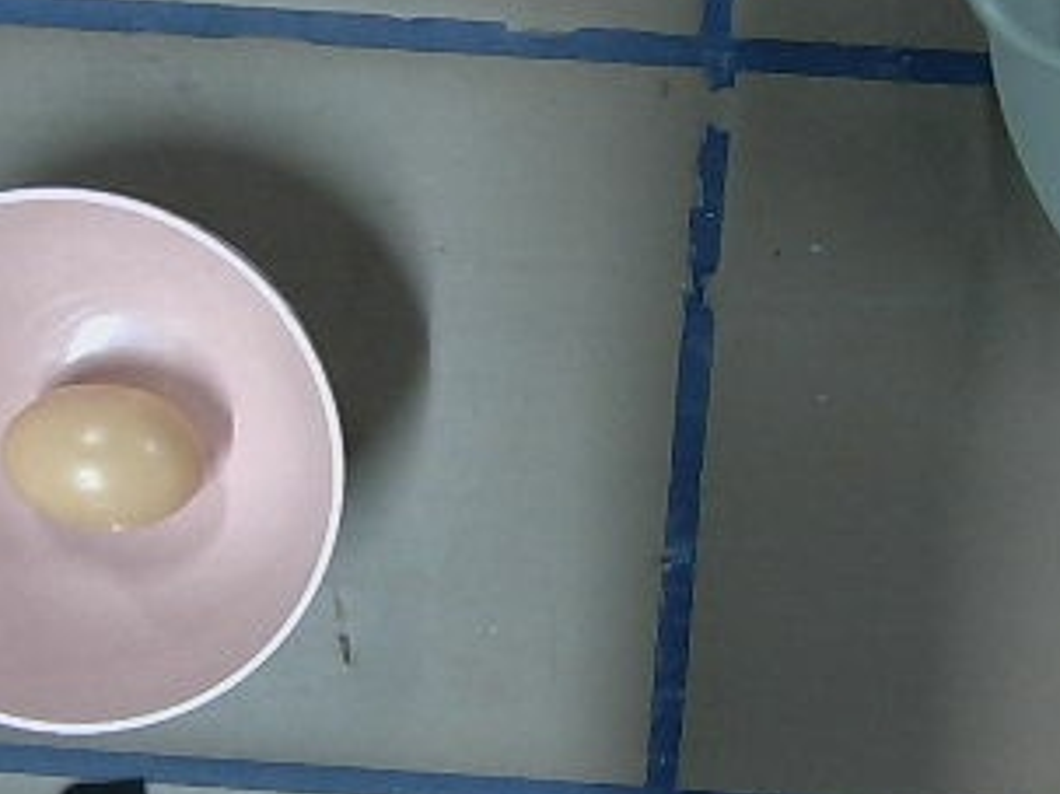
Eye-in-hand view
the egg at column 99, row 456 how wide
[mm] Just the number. 56
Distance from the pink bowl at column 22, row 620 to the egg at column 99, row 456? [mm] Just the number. 56
